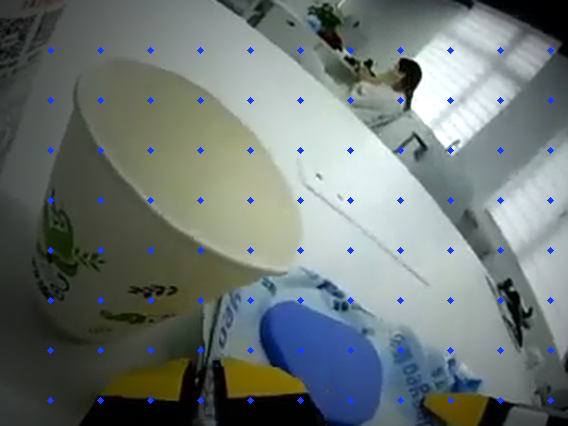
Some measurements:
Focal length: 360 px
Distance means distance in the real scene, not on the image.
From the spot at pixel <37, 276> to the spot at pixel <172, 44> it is 0.330 meters.
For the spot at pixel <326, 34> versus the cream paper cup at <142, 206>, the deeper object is the spot at pixel <326, 34>.
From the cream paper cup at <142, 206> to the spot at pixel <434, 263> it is 0.636 meters.
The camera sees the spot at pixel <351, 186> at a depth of 0.480 meters.
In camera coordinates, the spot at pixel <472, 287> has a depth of 0.857 meters.
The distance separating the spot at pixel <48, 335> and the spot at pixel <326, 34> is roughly 3.724 meters.
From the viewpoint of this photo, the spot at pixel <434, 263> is 0.613 meters away.
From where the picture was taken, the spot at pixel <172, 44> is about 0.348 meters away.
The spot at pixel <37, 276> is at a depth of 0.095 meters.
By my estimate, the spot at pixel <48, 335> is 0.101 meters from the camera.
